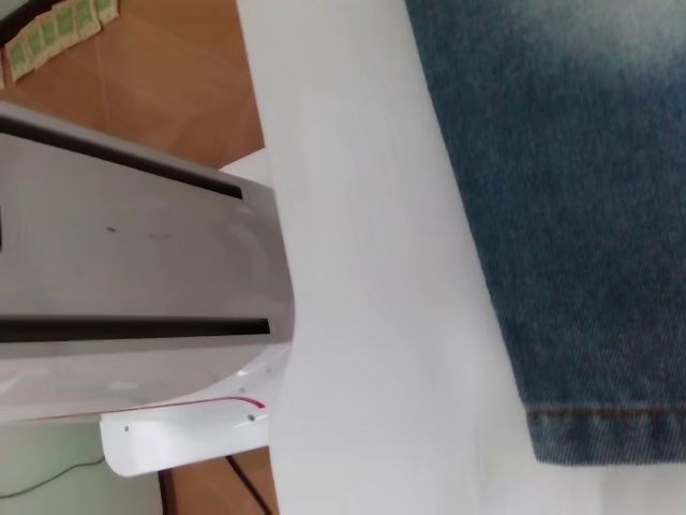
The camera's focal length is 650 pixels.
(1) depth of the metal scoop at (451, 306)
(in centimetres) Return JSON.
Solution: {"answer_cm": null}
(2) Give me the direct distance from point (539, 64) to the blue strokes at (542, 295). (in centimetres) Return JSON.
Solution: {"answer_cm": null}
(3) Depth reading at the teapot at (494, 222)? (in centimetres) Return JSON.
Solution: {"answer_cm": null}
(4) From point (348, 42), how far is the table at (375, 323)? (in centimetres) Return JSON.
Solution: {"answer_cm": 11.1}
